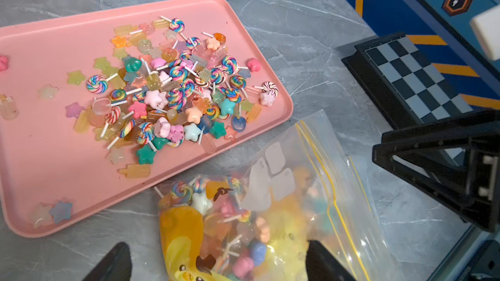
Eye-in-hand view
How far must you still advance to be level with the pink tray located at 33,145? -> approximately 0.167 metres
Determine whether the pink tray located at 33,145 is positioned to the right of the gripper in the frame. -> no
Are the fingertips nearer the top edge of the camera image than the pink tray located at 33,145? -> no
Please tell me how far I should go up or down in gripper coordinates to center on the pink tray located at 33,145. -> 0.059 metres down
